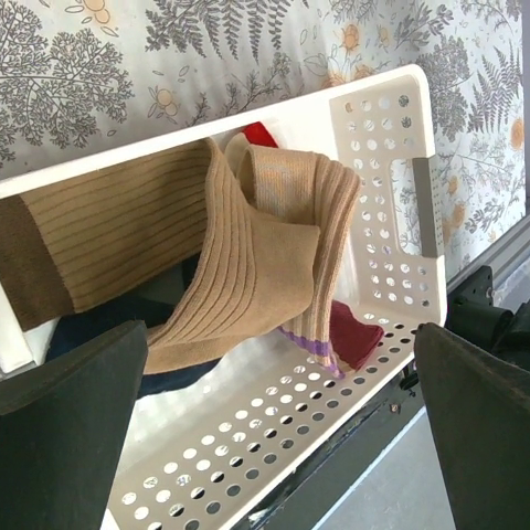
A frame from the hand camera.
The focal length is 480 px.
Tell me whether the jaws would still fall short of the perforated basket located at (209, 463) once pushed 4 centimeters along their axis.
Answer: no
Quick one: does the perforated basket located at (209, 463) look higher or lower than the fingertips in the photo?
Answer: lower
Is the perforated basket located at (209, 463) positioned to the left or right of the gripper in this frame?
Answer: left
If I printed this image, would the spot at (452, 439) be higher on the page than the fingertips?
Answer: no
